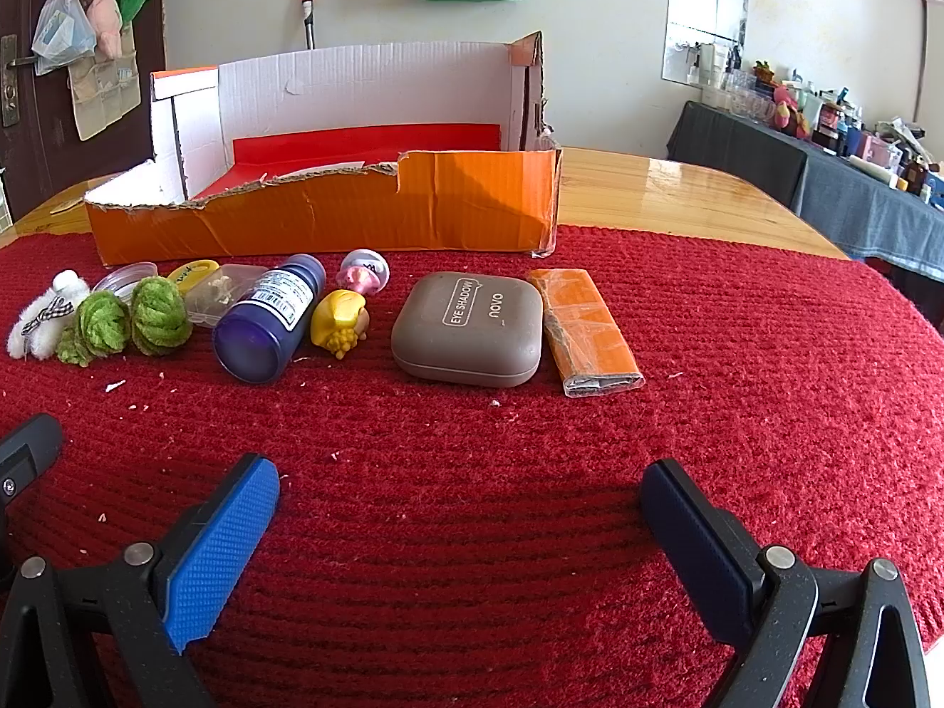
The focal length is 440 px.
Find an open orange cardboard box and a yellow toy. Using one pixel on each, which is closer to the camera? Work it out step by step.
Open orange cardboard box: at (333, 224), depth ≈ 20.2 cm
Yellow toy: at (340, 323), depth ≈ 14.5 cm
Compare the depths: 14.5 < 20.2
Closer: yellow toy
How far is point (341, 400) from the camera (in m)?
0.142
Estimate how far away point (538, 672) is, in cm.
7.8
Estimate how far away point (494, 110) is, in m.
0.362
